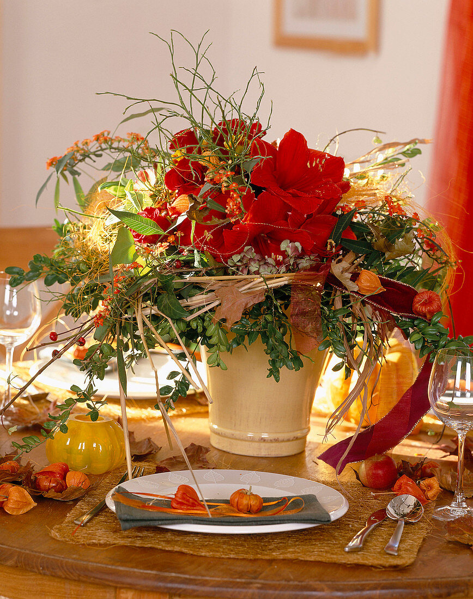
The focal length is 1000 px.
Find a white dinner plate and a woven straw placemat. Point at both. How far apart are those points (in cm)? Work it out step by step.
White dinner plate: pixel (231, 484), depth ~ 121.2 cm
Woven straw placemat: pixel (257, 544), depth ~ 110.6 cm
Difference across the image ~ 5.5 cm
Depth difference = 121.2 - 110.6 = 10.6 cm
Straight-line distance = sqrt(difference across the image**2 + depth difference**2) = sqrt(5.5**2 + 10.6**2) = 11.9 cm
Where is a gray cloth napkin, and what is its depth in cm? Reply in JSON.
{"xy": [162, 519], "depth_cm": 110.1}
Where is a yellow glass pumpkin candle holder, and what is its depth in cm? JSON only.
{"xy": [88, 445], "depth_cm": 130.5}
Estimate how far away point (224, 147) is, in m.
1.298
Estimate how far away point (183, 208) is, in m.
1.268
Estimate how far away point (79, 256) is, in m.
1.423
